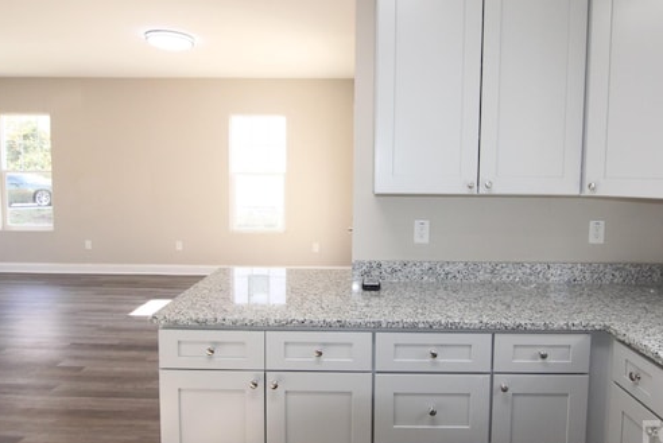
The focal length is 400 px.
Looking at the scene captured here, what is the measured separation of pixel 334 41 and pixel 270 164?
7.13 ft

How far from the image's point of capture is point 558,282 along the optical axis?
1.98 metres

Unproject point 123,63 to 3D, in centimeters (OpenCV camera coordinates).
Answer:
(-256, -196, 507)

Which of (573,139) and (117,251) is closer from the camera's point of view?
(573,139)

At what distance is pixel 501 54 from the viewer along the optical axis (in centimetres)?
161

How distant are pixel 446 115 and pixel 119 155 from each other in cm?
542

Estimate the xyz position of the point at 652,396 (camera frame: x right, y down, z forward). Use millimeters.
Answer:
(993, 539, 1207)

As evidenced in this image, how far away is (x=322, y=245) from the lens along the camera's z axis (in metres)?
5.75

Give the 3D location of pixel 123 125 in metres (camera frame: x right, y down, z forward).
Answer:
(-2.89, -1.34, 5.75)

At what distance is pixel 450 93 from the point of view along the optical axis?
1.64 meters

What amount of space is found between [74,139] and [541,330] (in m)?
6.37

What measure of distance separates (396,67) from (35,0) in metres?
3.27

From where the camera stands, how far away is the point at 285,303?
166 centimetres

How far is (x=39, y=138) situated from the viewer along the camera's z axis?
592 centimetres

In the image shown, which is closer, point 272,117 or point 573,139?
point 573,139

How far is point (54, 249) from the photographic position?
5.99m

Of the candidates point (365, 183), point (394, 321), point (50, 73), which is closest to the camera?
point (394, 321)

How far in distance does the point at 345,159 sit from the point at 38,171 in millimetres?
4405

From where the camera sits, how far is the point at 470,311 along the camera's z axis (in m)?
1.54

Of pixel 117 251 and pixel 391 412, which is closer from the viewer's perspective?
pixel 391 412

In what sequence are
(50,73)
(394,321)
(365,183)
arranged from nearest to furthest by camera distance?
(394,321)
(365,183)
(50,73)

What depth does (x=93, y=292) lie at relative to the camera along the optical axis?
5.01 meters

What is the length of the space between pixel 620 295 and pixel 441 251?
0.81 metres
